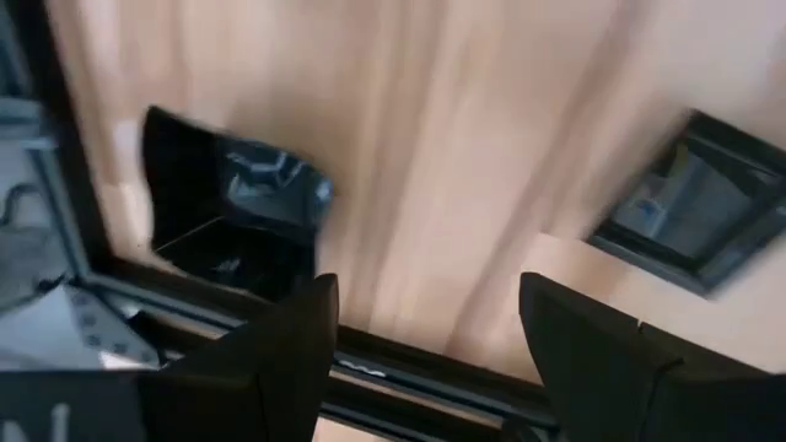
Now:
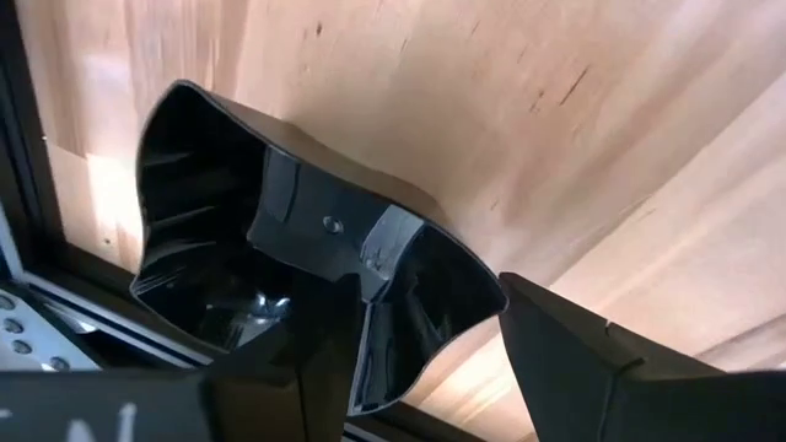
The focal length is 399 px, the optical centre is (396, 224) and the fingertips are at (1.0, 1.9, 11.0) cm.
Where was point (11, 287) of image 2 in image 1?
[84, 288]
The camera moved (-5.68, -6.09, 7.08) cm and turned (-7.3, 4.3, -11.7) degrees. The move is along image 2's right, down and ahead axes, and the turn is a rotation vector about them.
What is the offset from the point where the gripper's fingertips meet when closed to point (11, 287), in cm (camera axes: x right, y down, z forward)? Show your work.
In image 1: (84, 288)
Lens distortion: small
With the camera's turn undone = (84, 288) rotated by (7.3, -4.3, 11.7) degrees = (32, 168)
Parallax in y = 168 - 287 = -119 px
Pixels from centre = 168 - 224 = -56 px
Depth = (focal length * move down - pixels from centre * move ahead) / parallax = (399 * (-6.09) - (-56) * 7.08) / (-119) = (-2429.91 - (-396.48)) / (-119) = -2033.43 / (-119) = 17.1 cm
Right of the camera: about -16.7 cm
Down from the camera: about 2.7 cm
From the fingertips = (right, down, depth) - fingertips = (-16.7, 2.7, 17.1) - (1.0, 1.9, 11.0) = (-17.7, 0.8, 6.1) cm
Is that point where the fingertips would close? no
